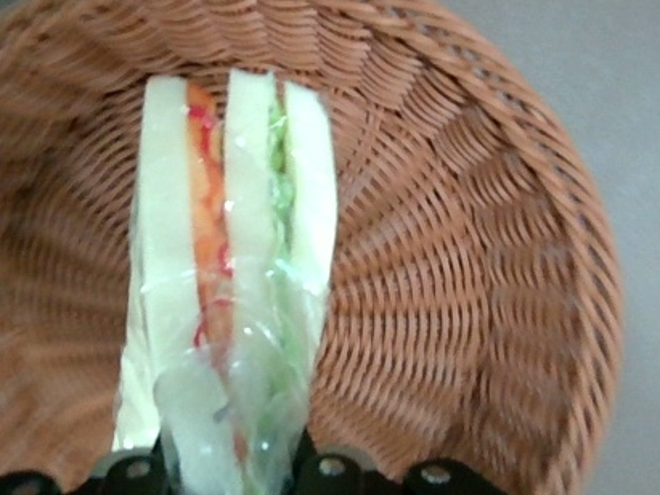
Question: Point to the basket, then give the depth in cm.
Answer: (471, 224), 26 cm

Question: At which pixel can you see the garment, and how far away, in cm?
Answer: Garment not visible.

